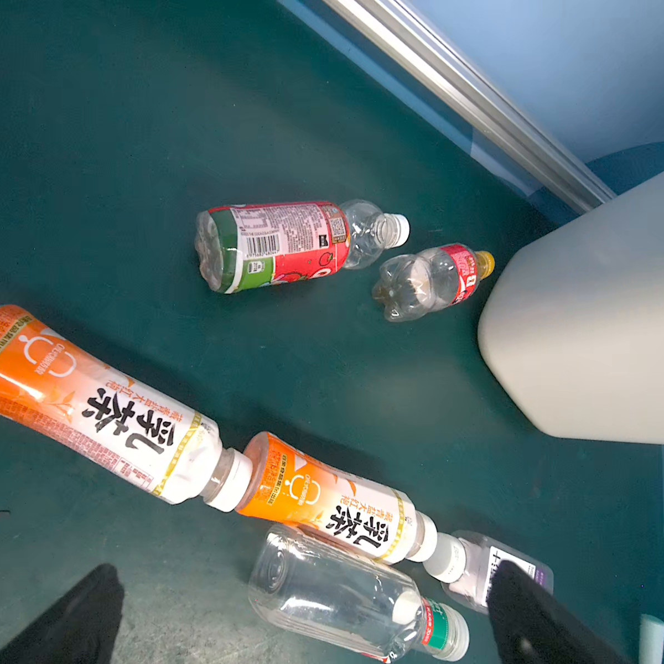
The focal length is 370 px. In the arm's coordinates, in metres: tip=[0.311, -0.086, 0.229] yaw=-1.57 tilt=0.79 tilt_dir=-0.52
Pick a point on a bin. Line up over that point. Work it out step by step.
Bin: at (642, 345)
Spot straight below the gripper: (184, 492)
Error right in the image ≈ 0.338 m
Error up in the image ≈ 0.102 m
Image right, in the arm's axes = (cos(yaw), sin(yaw)) = (cos(-1.57), sin(-1.57)) = (0.001, -1.000)
Image up, in the arm's axes = (-sin(yaw), cos(yaw)) = (1.000, 0.001)
Move = error right × image right + error up × image up = 0.338 × (0.001, -1.000) + 0.102 × (1.000, 0.001) = (0.102, -0.338) m
New position = tip + move = (0.311, -0.086) + (0.102, -0.338) = (0.413, -0.424) m
Length of the move = √(0.102² + (-0.338)²) = 0.353 m
Lined up to begin with (within 0.02 m)? 0.353 ≥ 0.02, so no
